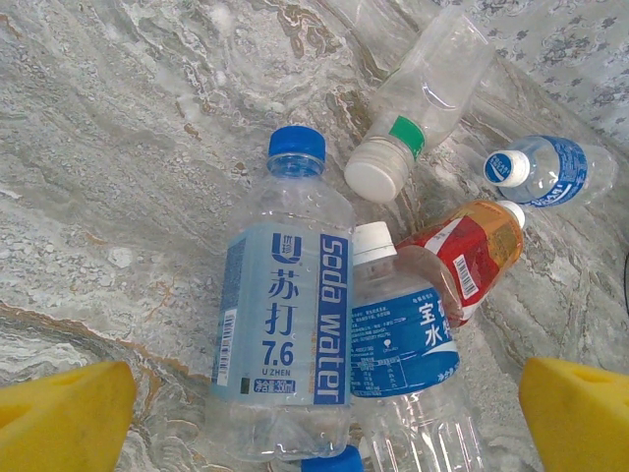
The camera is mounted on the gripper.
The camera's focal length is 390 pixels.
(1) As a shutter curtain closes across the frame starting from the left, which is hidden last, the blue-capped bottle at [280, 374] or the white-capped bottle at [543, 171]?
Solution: the white-capped bottle
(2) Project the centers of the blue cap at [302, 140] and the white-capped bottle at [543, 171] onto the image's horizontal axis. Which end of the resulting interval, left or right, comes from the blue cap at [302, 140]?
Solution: left
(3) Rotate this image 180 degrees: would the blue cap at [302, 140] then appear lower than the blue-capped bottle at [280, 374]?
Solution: yes
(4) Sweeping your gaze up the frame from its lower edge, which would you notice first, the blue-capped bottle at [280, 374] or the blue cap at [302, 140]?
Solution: the blue-capped bottle
